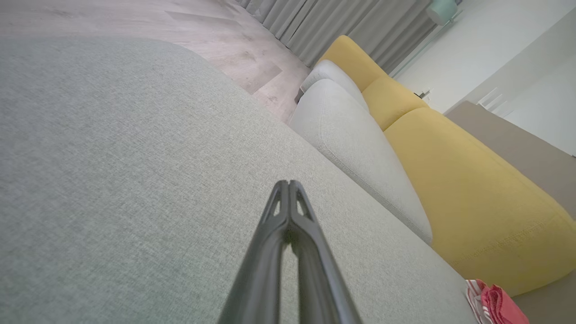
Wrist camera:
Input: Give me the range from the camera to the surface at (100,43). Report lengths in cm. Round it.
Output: 24cm or so.
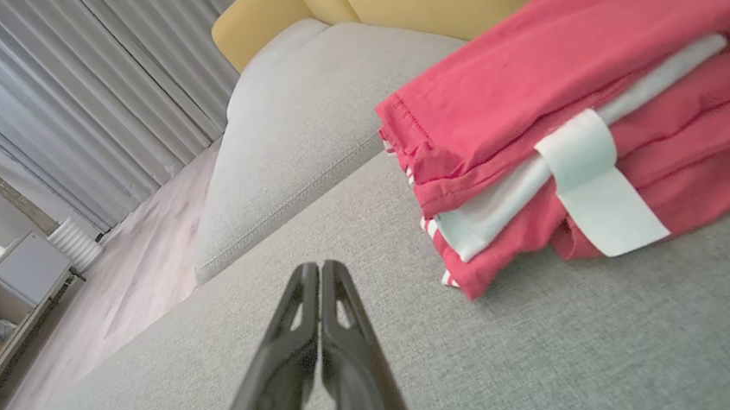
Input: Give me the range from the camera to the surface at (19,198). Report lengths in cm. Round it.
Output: 280cm or so.
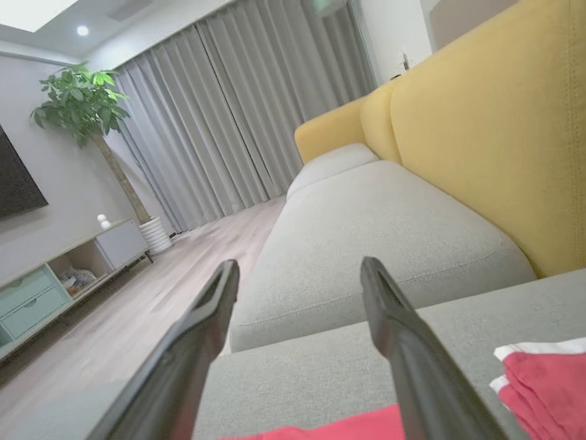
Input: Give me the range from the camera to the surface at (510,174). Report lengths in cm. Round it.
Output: 50cm or so.
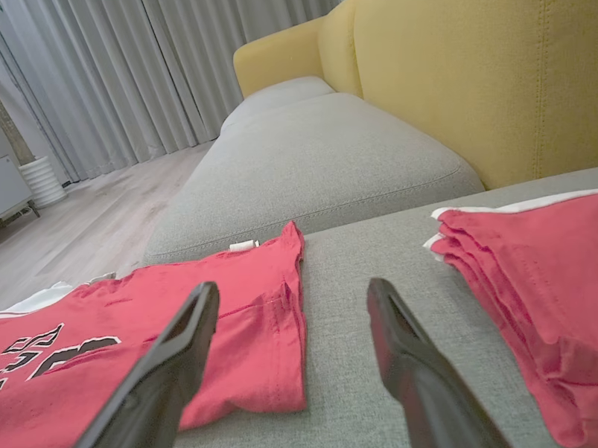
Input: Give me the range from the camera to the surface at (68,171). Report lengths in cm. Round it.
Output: 365cm or so.
